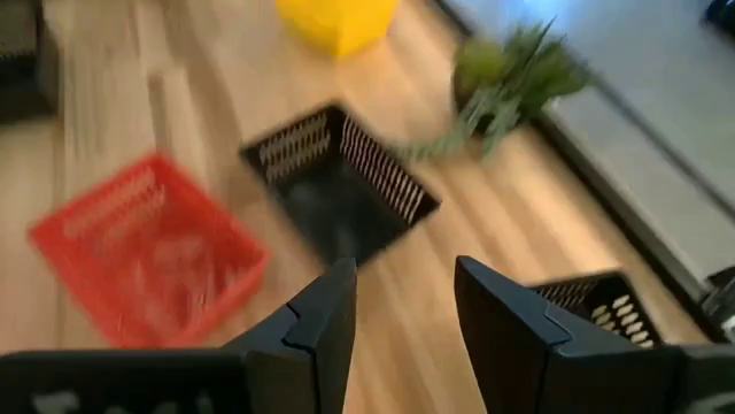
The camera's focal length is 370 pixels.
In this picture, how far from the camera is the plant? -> I'd say 14.5 in.
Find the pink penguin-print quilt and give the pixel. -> I can't spot any pink penguin-print quilt.
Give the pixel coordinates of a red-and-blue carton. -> No red-and-blue carton in view, so I can't say.
